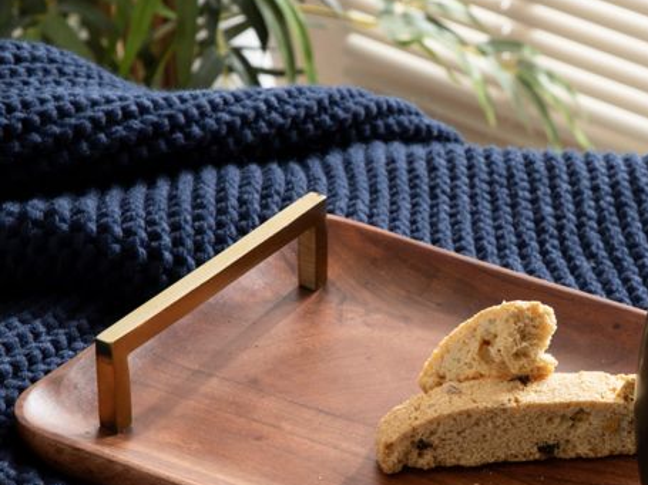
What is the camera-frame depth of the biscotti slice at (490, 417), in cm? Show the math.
Edges: (377, 431), (634, 410)
True size across the view ≈ 10.1 cm
Size in pixels = √((634 − 377)² + (431 − 410)²) = 258 px
Focal length ≈ 2980 px
Depth = focal length × true size ÷ size in pixels = 2980 × 10.1 ÷ 258 = 116.7 cm
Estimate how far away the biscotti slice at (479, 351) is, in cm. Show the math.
Edges: (419, 374), (556, 362)
True size across the view ≈ 5.4 cm
Size in pixels = √((556 − 419)² + (374 − 362)²) = 138 px
Depth = focal length × true size ÷ size in pixels = 2980 × 5.4 ÷ 138 = 116.6 cm
